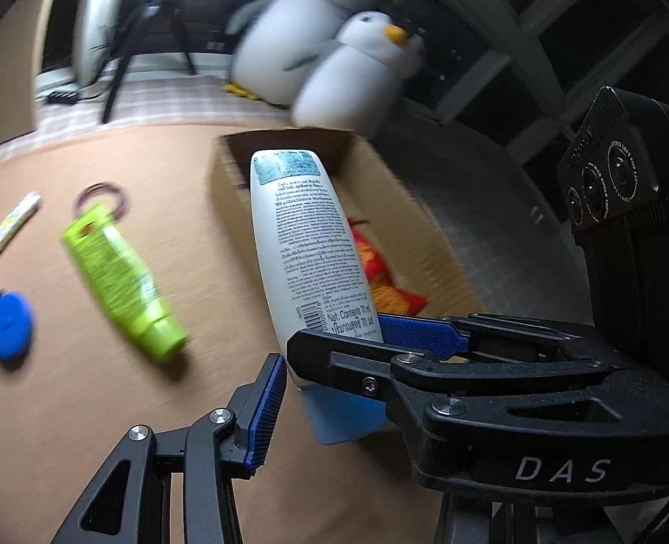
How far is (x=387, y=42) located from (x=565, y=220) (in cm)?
140.0

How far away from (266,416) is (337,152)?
30.6 cm

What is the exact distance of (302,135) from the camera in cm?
26.7

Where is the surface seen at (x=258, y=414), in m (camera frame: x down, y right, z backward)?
(0.043, -0.023, -0.077)

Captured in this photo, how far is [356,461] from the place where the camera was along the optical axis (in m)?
0.193

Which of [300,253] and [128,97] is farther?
[128,97]

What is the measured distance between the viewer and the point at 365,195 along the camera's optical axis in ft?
1.058

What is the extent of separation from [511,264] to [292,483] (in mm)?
560

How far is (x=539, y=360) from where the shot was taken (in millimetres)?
96

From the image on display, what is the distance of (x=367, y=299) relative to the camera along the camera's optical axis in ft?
0.411

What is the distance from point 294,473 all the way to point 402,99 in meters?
0.427

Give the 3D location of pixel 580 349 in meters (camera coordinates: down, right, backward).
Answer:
(0.029, 0.098, -0.079)

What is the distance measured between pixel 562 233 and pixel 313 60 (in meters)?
1.428

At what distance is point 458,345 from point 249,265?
0.552 feet

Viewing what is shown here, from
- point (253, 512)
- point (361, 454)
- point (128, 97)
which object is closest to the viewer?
point (253, 512)

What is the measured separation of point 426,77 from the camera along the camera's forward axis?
0.626m

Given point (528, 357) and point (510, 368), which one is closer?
point (510, 368)

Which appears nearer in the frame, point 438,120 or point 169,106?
point 169,106

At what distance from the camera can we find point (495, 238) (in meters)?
0.530

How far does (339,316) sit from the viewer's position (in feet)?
0.377

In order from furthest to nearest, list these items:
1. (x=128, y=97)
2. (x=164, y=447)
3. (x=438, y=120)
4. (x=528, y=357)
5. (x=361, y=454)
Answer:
(x=438, y=120), (x=128, y=97), (x=361, y=454), (x=528, y=357), (x=164, y=447)

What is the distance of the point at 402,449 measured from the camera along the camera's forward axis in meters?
0.216

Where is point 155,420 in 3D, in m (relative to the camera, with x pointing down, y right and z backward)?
(0.097, -0.120, -0.144)
